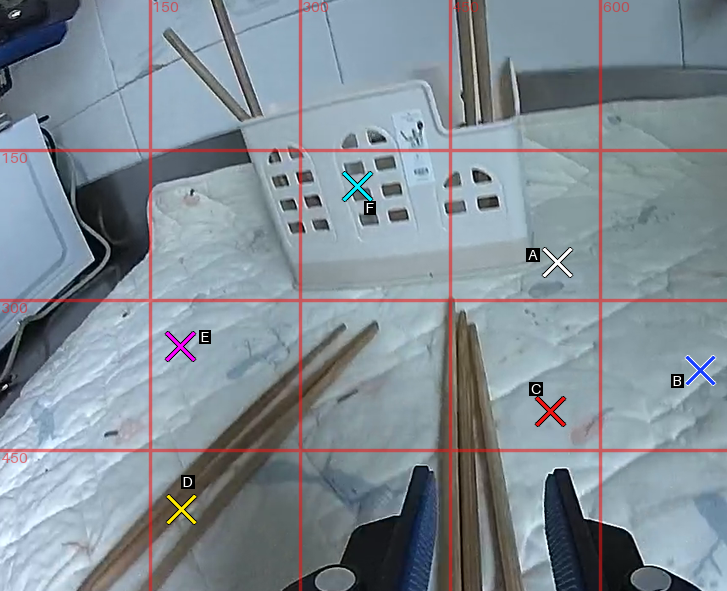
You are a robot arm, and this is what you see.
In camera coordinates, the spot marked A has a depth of 350 mm.
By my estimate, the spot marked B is 221 mm from the camera.
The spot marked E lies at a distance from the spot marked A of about 298 mm.
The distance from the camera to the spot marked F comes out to 356 mm.
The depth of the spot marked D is 253 mm.
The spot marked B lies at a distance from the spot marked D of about 282 mm.
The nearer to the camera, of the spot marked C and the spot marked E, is the spot marked C.
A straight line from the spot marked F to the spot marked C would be 202 mm long.
